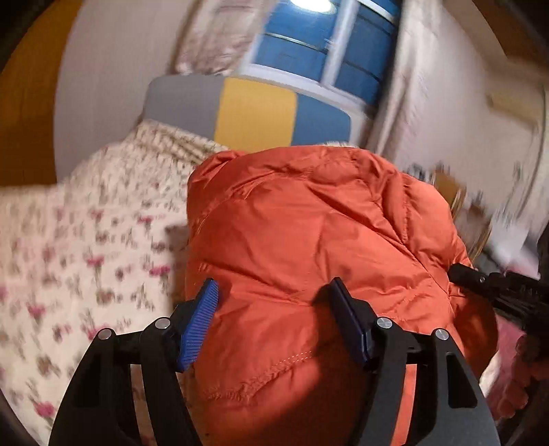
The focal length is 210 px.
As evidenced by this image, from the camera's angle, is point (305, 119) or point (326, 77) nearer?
point (305, 119)

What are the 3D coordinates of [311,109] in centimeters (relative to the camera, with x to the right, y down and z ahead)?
(19.8, -64.6, 100.0)

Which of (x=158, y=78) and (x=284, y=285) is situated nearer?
(x=284, y=285)

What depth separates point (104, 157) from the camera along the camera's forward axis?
0.548m

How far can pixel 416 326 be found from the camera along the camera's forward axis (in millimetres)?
100

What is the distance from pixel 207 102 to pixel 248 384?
105.4 centimetres

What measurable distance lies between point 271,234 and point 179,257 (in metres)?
0.207

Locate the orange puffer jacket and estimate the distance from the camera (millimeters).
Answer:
(309,223), 149 millimeters

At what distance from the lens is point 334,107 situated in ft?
3.505

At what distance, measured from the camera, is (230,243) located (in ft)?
0.468

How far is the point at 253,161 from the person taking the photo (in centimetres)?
18.1

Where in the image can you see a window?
(309, 45)

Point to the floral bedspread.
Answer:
(69,240)

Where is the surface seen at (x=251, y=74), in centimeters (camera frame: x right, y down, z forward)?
(-14.2, -98.5, 107.3)

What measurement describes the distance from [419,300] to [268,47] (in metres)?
1.670

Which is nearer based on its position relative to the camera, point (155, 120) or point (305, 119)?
point (155, 120)

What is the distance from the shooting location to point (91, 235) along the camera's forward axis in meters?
0.256

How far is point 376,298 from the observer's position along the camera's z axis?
116mm

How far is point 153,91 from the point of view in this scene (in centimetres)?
73.8

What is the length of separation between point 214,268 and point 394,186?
0.162 meters
